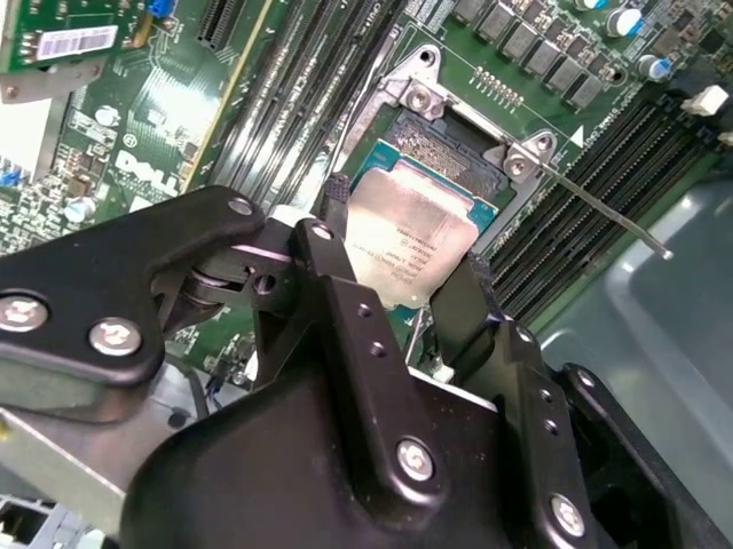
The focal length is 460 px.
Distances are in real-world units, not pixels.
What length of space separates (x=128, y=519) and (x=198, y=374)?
0.651 feet

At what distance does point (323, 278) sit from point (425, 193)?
0.06 meters

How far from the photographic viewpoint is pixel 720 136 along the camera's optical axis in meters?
0.16

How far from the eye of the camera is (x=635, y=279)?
0.632ft

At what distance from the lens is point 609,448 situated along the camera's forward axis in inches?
3.79

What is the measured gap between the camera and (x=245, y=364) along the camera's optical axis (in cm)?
24.1

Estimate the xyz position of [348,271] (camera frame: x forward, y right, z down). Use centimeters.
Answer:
(10.3, -0.4, 0.0)

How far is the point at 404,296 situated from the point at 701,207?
0.13m

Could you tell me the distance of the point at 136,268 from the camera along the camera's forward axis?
2.90 inches

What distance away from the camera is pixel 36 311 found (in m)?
0.06

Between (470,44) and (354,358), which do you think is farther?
(470,44)

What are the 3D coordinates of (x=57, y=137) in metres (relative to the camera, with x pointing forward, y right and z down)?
(0.179, -0.122, -0.054)

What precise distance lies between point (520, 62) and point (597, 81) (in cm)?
2.8

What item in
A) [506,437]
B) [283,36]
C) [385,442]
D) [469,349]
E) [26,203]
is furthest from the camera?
[26,203]

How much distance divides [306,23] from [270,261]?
0.10 metres

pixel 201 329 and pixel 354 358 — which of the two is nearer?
pixel 354 358

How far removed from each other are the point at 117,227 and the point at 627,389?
17.4 cm

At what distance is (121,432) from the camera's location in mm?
61

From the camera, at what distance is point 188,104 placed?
0.567ft

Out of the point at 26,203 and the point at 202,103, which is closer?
the point at 202,103

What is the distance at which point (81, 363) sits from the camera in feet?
0.18

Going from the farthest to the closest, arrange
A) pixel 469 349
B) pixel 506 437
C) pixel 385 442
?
pixel 469 349 > pixel 506 437 > pixel 385 442

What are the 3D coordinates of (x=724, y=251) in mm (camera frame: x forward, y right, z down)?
(165, 132, -8)
